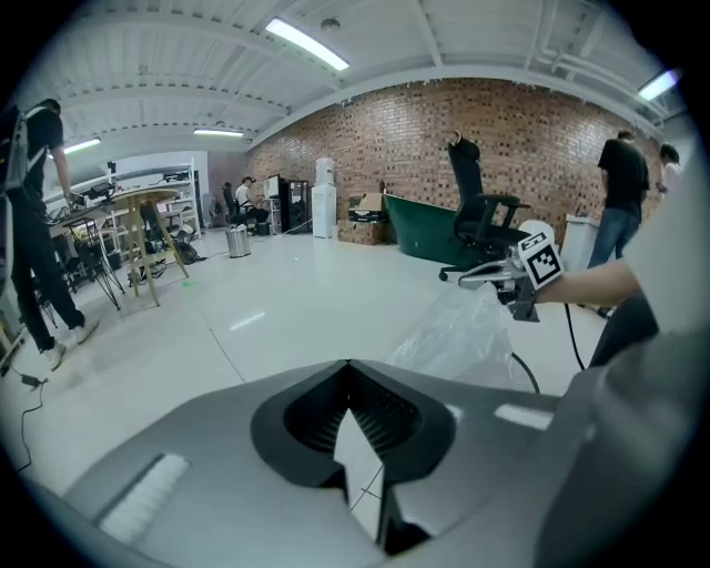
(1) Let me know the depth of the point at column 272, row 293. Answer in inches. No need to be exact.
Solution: Depth: 37 in.
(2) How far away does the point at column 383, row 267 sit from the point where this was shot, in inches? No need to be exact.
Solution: 55 in or so.
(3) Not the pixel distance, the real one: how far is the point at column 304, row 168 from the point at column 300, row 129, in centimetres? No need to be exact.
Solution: Around 89 cm.
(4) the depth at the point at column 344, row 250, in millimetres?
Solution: About 1945 mm from the camera.
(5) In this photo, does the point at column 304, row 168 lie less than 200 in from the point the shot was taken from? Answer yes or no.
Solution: Yes.
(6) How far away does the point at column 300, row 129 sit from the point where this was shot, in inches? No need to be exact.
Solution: About 103 in.
